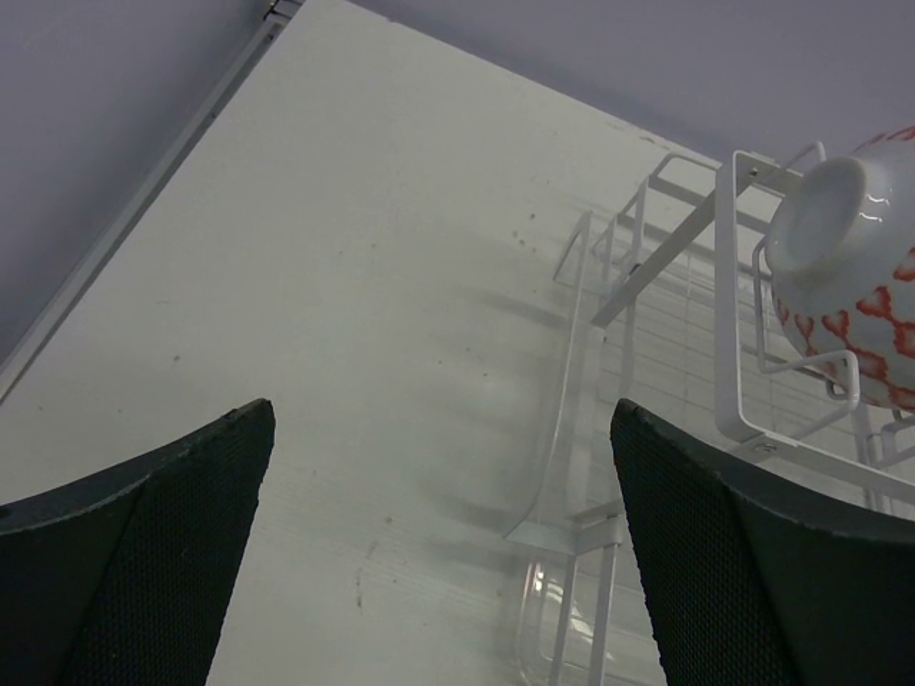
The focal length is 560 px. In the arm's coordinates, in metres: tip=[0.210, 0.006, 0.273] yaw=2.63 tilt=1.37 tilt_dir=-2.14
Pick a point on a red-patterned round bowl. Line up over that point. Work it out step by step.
Red-patterned round bowl: at (839, 243)
Spot straight below the gripper: (349, 576)
Error right in the image ≈ 0.141 m
Error up in the image ≈ 0.078 m
Image right, in the arm's axes = (cos(yaw), sin(yaw)) = (cos(2.63), sin(2.63)) = (-0.872, 0.490)
Image up, in the arm's axes = (-sin(yaw), cos(yaw)) = (-0.490, -0.872)
Move = error right × image right + error up × image up = 0.141 × (-0.872, 0.490) + 0.078 × (-0.490, -0.872) = (-0.161, 0.001) m
Goal = tip + move = (0.210, 0.006) + (-0.161, 0.001) = (0.049, 0.007) m
Length of the move = √((-0.161)² + 0.001²) = 0.161 m
Lined up already (within 0.02 m)? 0.161 ≥ 0.02, so no
